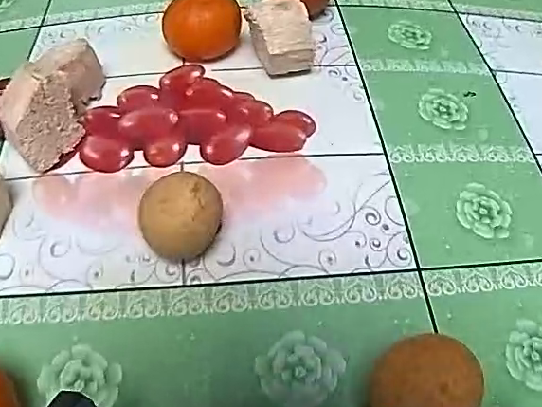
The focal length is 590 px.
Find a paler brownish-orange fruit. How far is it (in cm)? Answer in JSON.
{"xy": [426, 385], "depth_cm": 12.7}
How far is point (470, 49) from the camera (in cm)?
24.4
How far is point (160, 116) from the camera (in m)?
0.200
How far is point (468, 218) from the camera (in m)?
0.186
